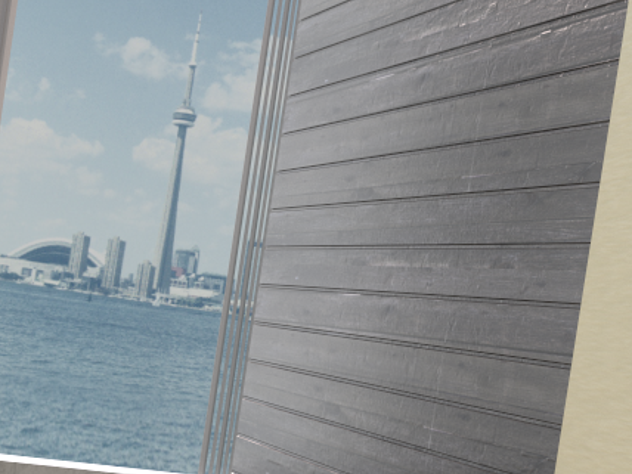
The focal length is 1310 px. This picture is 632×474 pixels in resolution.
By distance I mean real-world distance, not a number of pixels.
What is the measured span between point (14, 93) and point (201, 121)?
17.1 ft

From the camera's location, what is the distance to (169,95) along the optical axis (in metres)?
34.5

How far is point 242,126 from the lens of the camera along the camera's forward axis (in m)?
34.3

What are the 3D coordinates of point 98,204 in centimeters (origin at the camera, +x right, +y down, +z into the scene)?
(-575, -88, 3448)

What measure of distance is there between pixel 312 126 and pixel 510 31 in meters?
1.10

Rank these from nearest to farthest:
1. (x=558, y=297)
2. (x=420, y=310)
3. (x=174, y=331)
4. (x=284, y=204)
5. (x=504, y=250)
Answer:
1. (x=558, y=297)
2. (x=504, y=250)
3. (x=420, y=310)
4. (x=284, y=204)
5. (x=174, y=331)

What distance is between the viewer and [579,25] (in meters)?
2.96

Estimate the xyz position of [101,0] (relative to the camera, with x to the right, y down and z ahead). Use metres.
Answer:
(-5.70, -6.26, 34.96)

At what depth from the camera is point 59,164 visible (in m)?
34.7

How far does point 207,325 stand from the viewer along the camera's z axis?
33901mm

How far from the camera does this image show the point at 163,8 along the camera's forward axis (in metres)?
34.8

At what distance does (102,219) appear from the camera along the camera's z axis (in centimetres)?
3441

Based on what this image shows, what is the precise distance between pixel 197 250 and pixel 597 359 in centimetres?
3304

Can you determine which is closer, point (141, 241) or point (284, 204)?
point (284, 204)

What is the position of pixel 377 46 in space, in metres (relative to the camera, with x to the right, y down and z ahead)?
(0.17, -0.54, 3.87)

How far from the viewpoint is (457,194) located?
3.31m

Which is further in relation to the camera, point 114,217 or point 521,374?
point 114,217

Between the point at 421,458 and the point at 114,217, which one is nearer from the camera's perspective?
the point at 421,458

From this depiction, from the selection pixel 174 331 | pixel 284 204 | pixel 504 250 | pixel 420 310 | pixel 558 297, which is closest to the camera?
pixel 558 297

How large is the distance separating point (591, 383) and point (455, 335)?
1963mm

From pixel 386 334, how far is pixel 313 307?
1.61 feet

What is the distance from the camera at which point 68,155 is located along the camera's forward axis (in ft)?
114

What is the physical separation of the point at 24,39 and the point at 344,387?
108 feet
